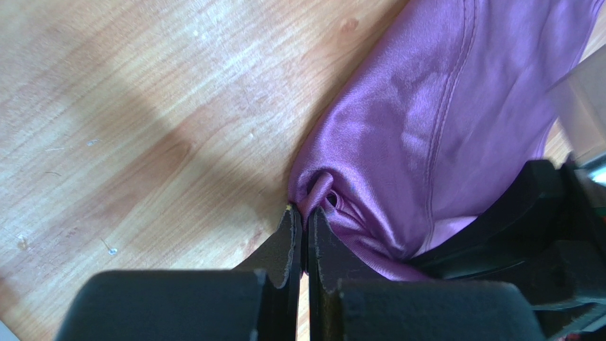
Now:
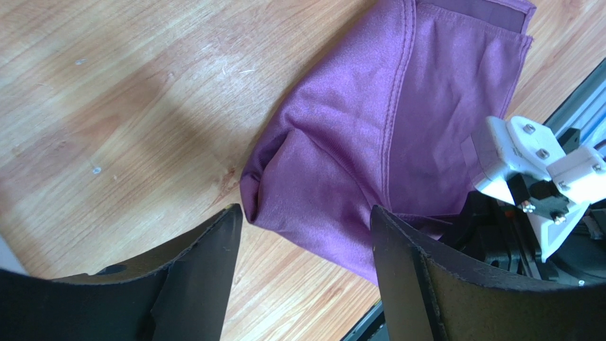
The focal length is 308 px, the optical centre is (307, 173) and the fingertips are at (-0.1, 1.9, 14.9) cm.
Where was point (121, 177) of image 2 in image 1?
[139, 255]
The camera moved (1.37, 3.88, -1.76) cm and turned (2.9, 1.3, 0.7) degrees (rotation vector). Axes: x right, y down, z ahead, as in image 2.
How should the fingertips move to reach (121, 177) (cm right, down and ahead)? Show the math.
In image 1: (139, 255)
Lens distortion: small
Without the rotation = (139, 255) rotated by (-2.9, -1.3, -0.7) degrees = (128, 275)
Disparity in y = 275 - 177 = 98 px
Pixels from centre = 275 - 173 = 102 px
Depth = (focal length * move down - pixels from centre * move ahead) / disparity = (308 * 3.88 - 102 * (-1.76)) / 98 = (1195.04 - (-179.52)) / 98 = 1374.56 / 98 = 14.0 cm
Right of the camera = (x - centre x) * depth / focal length = (121 - 307) * 14.0 / 308 = -8.5 cm
Down from the camera = (y - centre y) * depth / focal length = (177 - 173) * 14.0 / 308 = 0.2 cm
From the fingertips = (right, down, depth) - fingertips = (-8.5, 0.2, 14.0) - (-0.1, 1.9, 14.9) = (-8.4, -1.7, -0.9) cm
Between the fingers? no
